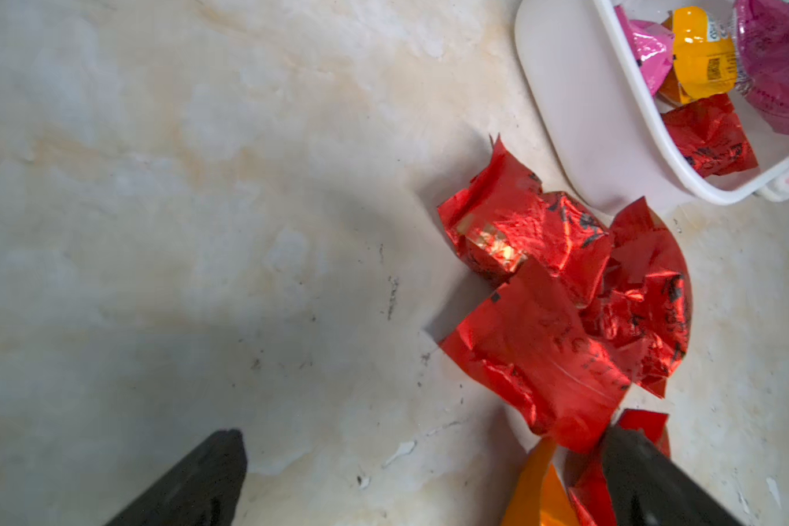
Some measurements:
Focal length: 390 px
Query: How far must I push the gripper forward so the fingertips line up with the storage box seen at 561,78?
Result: ~16.2 cm.
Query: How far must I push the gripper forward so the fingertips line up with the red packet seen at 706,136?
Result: ~17.8 cm.
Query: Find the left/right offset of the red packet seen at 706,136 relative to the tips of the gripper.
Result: Right by 17.0 cm.
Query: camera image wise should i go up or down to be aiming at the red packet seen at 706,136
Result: Up.
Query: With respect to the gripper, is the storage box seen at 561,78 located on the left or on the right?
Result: Right.
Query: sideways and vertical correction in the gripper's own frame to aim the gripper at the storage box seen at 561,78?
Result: Right by 7.0 cm, up by 6.1 cm.
